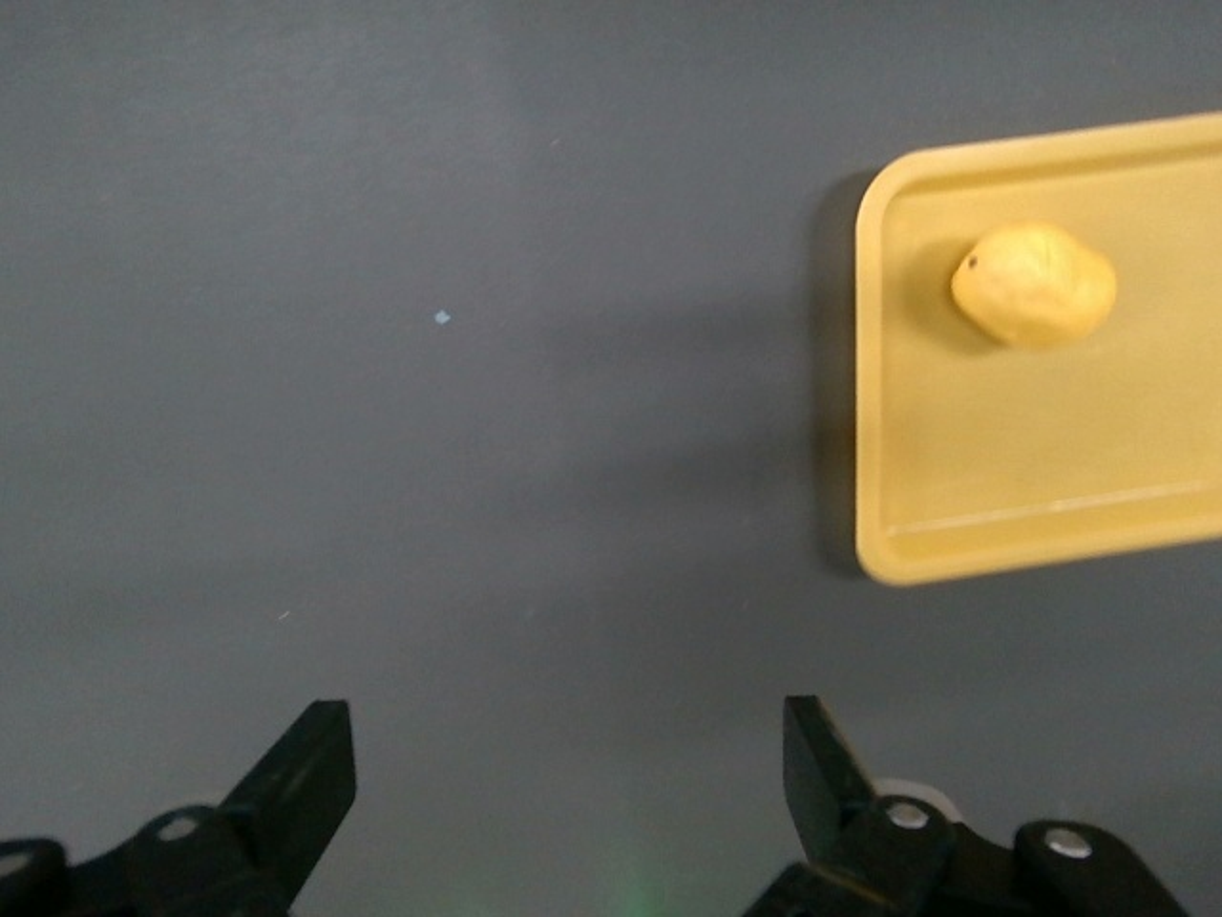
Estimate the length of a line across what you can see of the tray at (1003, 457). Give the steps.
True size ≈ 26.5 cm
Opposite edges: (1039, 138), (1039, 564)
Apparent size = 564 − 138 = 426 px
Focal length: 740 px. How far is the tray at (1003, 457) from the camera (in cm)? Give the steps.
Depth = focal length × true size / apparent size = 740 × 26.5 / 426 = 46.0 cm
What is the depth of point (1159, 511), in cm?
49.9
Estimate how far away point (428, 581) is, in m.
0.486
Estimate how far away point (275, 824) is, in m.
0.117
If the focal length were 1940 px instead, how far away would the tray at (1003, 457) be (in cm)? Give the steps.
Depth = focal length × true size / apparent size = 1940 × 26.5 / 426 = 120.7 cm
